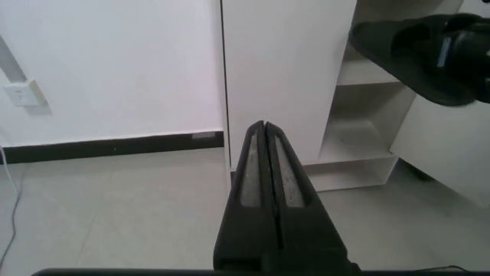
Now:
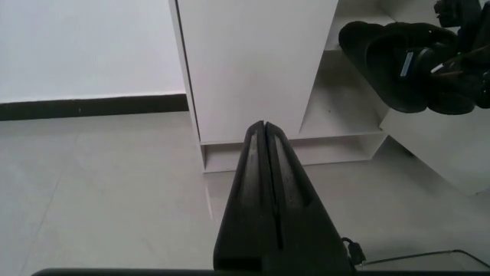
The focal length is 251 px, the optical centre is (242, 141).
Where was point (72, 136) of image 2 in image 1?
[108, 172]
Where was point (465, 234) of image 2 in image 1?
[486, 250]
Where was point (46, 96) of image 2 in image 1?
[87, 137]
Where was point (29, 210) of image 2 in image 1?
[70, 240]
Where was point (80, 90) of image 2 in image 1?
[118, 131]
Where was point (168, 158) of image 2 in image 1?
[197, 189]
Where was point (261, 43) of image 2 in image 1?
[288, 80]
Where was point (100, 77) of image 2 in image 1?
[137, 118]
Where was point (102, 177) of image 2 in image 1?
[137, 208]
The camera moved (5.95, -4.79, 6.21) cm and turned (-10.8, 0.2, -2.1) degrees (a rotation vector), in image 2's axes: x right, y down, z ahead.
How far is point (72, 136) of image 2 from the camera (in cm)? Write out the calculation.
In image 1: (108, 172)
Lens distortion: small
Corrected for the turn = (108, 172) rotated by (10.8, -0.2, 2.1) degrees = (107, 120)
Disparity in x = 107 - 72 = 35 px
Pixels from centre = 107 - 242 = -135 px
Depth = (focal length · move right - pixels from centre · move ahead) / disparity = (251 · 5.95 - (-135) · 6.21) / 35 = (1493.45 - (-838.35)) / 35 = 2331.8 / 35 = 66.6 cm
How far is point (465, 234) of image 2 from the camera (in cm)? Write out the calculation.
In image 1: (486, 250)
Lens distortion: small
Corrected for the turn = (486, 250) rotated by (10.8, -0.2, 2.1) degrees = (466, 205)
Disparity in y = 205 - 234 = -29 px
Pixels from centre = 205 - 141 = 64 px
Depth = (focal length · move down - pixels from centre · move ahead) / disparity = (251 · (-4.79) - 64 · 6.21) / (-29) = (-1202.29 - 397.44) / (-29) = -1599.73 / (-29) = 55.2 cm
